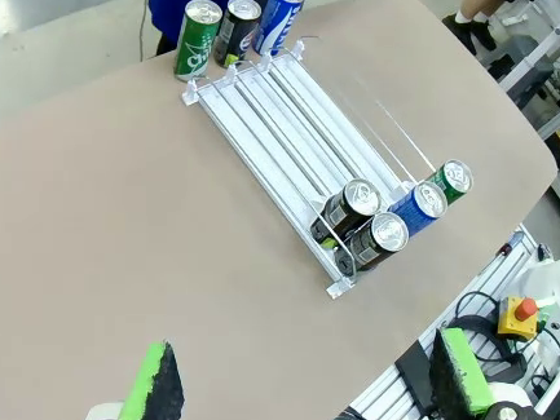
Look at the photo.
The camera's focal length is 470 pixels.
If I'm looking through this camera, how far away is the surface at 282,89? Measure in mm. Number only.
763

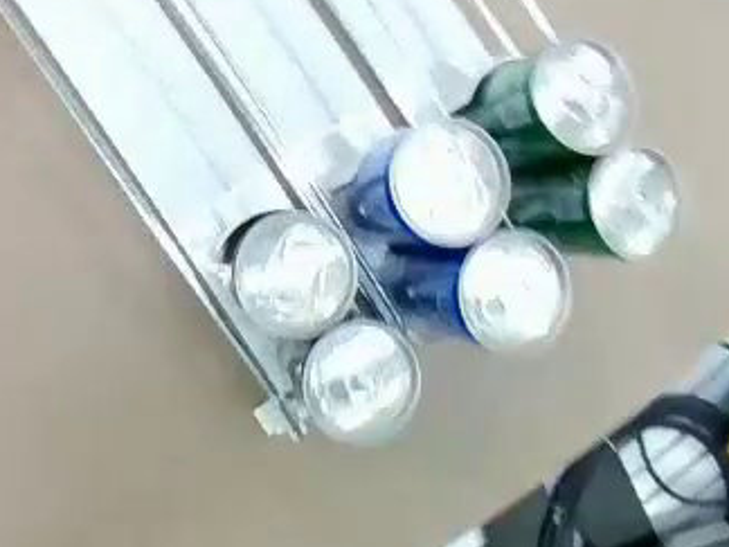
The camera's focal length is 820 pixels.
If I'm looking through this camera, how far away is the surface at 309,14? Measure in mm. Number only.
455

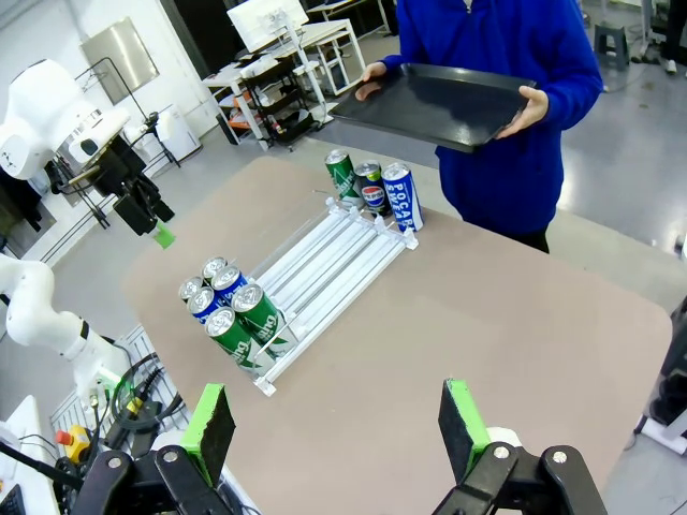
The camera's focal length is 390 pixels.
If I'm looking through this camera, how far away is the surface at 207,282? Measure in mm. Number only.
666

